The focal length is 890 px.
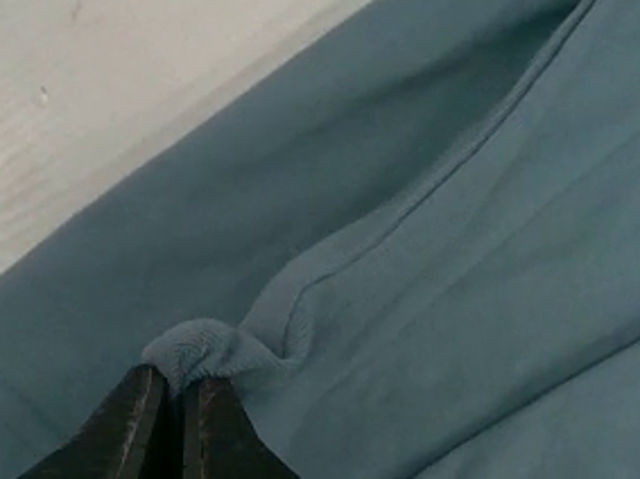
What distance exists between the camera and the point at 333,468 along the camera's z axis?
0.21 m

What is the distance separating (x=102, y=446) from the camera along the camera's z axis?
4.14 inches

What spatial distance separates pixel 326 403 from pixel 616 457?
0.248 feet

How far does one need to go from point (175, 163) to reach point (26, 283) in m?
0.04

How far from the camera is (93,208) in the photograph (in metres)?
0.20

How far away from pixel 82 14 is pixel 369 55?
6.9 cm

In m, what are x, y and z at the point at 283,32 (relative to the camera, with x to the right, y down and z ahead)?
(-0.009, -0.050, 0.219)

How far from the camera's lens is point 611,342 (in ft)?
0.78

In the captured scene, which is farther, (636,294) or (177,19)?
(636,294)

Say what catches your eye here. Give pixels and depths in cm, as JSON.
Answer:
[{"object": "cloth", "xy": [215, 349], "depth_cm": 14.8}]

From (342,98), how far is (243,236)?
41 mm

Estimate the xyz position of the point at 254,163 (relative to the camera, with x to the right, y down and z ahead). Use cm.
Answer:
(-1.6, -1.8, 21.2)

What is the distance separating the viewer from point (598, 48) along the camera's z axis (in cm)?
23.4

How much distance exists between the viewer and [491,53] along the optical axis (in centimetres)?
23.2

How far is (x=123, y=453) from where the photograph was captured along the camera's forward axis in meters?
0.10

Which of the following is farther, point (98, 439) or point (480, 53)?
point (480, 53)

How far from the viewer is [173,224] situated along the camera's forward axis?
0.671 feet
